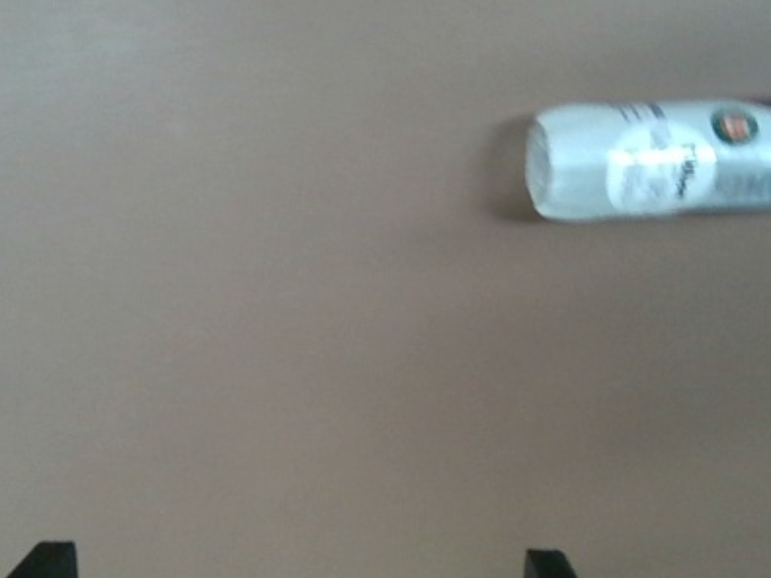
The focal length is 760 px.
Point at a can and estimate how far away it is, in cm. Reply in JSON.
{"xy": [602, 159], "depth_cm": 47.5}
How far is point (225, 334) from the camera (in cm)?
58.0
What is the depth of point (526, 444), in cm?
62.0
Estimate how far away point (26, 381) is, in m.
0.59
